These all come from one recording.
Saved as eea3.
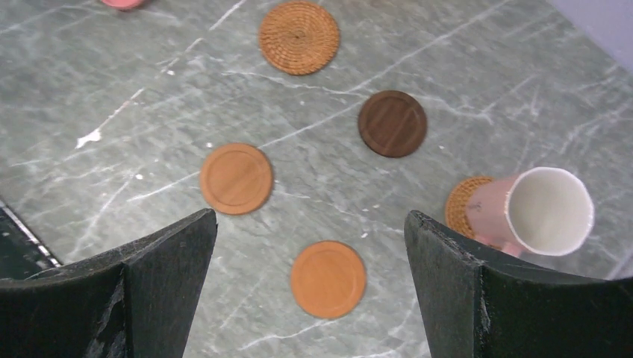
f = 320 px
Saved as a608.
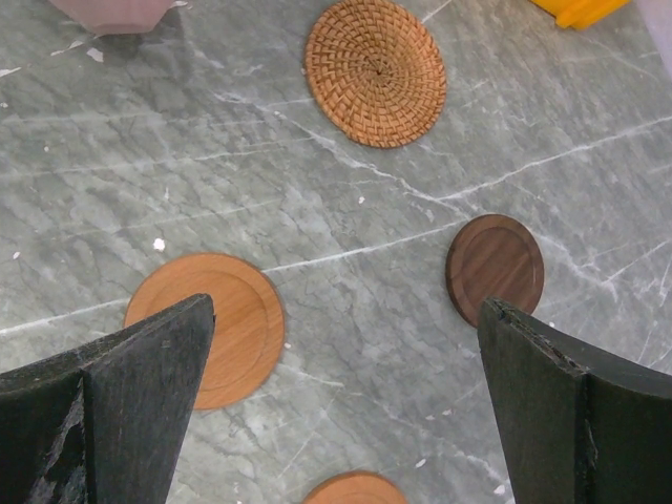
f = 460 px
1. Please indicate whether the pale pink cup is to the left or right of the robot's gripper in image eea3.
right
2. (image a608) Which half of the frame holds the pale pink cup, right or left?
left
